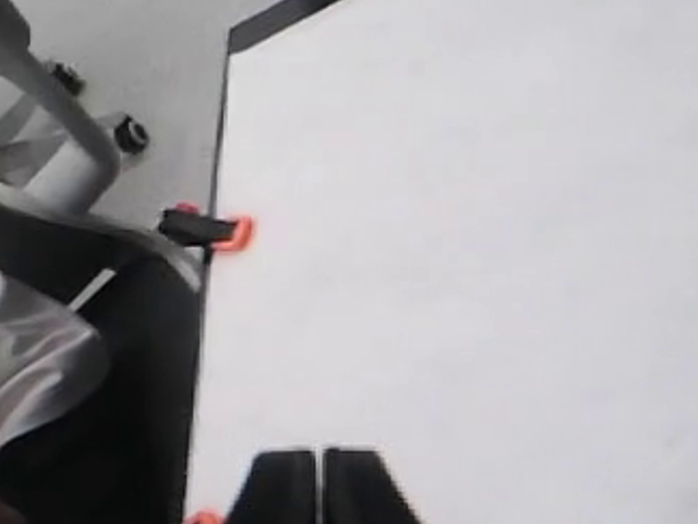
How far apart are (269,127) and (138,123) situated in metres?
1.352

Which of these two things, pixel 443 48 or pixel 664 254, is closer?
pixel 664 254

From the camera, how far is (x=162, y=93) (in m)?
1.866

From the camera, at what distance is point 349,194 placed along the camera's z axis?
469 mm

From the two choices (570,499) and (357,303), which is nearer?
(570,499)

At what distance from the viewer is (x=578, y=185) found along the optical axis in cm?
39.9

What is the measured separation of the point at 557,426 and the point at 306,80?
0.245m

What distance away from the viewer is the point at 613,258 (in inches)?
14.73

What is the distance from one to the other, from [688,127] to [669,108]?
13 mm

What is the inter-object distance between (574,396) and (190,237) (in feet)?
0.724

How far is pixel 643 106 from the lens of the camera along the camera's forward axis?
39.8 centimetres

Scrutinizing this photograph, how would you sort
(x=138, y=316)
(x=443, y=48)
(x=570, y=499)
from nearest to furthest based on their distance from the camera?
1. (x=570, y=499)
2. (x=443, y=48)
3. (x=138, y=316)

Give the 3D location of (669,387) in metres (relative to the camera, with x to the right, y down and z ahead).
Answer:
(0.100, 0.039, 0.339)

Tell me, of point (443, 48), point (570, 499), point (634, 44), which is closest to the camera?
point (570, 499)

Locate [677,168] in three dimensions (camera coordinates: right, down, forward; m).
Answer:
(0.115, -0.033, 0.377)

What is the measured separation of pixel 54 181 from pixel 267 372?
1.945ft

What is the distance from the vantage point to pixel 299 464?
0.111 metres

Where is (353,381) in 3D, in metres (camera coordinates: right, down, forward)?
(0.002, 0.047, 0.415)

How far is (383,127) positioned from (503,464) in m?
0.179

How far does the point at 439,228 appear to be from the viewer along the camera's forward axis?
42.8 cm

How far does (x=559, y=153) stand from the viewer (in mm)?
411

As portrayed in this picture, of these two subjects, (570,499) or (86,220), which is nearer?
(570,499)

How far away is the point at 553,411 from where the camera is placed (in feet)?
1.174
